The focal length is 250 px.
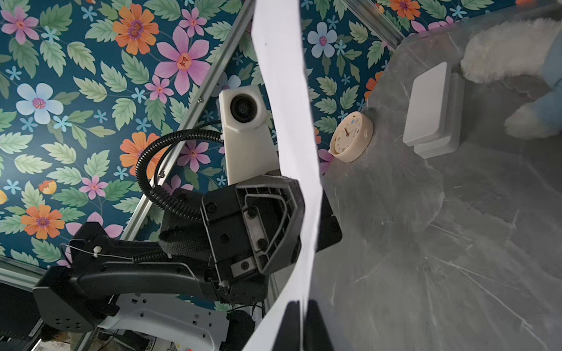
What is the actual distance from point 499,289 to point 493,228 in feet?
0.222

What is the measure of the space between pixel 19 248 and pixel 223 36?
2.398 ft

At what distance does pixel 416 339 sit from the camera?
324 millimetres

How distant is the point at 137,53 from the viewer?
62.3cm

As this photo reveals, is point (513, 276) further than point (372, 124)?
No

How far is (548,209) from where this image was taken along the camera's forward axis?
0.857 ft

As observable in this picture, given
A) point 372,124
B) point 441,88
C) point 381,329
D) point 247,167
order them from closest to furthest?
1. point 247,167
2. point 381,329
3. point 441,88
4. point 372,124

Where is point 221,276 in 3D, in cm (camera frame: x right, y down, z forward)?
(-4.4, 7.0, 19.4)

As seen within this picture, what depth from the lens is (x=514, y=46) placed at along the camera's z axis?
0.307 meters

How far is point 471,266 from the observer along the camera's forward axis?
1.000 feet

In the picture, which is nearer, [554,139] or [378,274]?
[554,139]

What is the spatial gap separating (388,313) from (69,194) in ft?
2.561

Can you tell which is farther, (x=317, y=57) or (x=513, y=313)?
(x=317, y=57)

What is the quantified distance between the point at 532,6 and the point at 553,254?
0.381 metres

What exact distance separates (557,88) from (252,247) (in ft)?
1.143

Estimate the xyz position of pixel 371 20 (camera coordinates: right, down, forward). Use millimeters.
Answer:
(255, -407, 693)

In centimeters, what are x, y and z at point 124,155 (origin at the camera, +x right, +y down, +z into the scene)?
(-40.4, -5.1, 68.1)

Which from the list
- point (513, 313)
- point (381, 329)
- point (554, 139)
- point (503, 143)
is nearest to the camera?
point (513, 313)

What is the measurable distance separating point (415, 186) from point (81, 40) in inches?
30.32

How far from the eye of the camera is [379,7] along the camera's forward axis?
660mm

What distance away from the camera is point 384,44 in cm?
74.4

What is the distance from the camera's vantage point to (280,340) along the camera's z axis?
0.242 ft

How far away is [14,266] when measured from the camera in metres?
0.697
